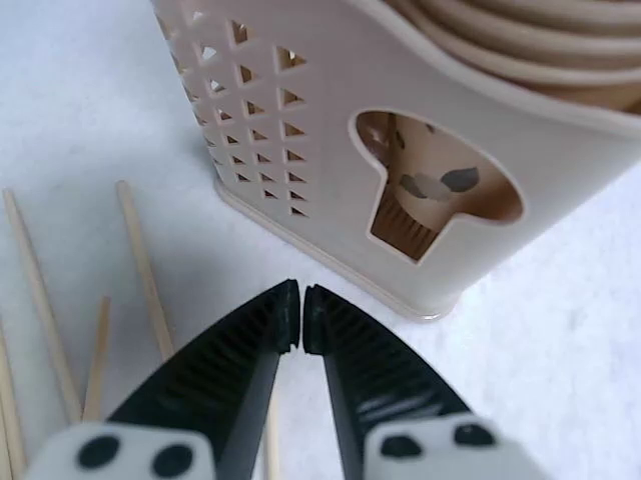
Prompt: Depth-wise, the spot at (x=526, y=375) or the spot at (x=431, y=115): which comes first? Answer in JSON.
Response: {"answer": "spot at (x=431, y=115)"}

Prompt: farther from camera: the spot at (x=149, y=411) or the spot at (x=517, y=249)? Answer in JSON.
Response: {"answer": "spot at (x=517, y=249)"}

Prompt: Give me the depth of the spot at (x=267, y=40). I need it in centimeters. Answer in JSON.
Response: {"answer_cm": 11.7}

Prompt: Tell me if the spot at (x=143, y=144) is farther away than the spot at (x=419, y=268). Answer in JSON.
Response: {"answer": true}

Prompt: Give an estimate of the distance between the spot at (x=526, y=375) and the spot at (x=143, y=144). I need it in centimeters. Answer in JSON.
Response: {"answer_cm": 23.1}

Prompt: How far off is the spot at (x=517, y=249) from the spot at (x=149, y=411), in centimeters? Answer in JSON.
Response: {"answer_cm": 10.9}

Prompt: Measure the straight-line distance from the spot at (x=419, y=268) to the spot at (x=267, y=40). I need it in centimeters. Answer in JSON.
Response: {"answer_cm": 10.0}

